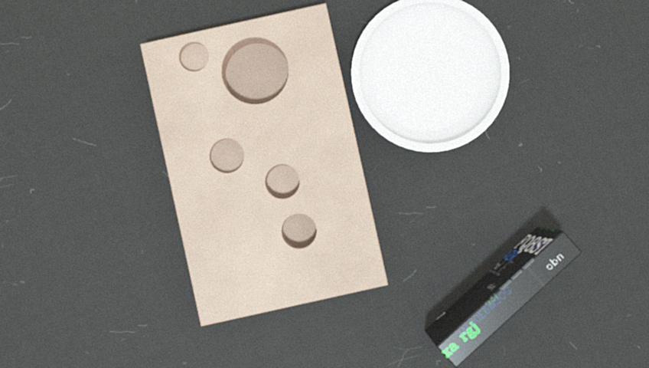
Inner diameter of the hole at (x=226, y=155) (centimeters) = 2.0
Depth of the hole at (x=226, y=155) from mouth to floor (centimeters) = 0.6
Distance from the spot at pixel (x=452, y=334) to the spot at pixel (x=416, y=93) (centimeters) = 14.4
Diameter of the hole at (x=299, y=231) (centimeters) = 2.0
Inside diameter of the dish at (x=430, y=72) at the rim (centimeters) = 8.4
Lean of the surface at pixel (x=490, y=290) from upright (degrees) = 1
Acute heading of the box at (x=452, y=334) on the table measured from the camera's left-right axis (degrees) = 42
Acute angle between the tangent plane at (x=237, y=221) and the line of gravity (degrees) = 90
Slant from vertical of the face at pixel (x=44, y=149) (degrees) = 90
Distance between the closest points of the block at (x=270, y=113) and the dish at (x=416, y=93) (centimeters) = 0.5
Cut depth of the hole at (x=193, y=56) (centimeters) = 0.6
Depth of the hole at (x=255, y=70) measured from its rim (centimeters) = 1.7
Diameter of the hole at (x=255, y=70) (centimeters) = 3.9
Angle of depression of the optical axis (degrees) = 89
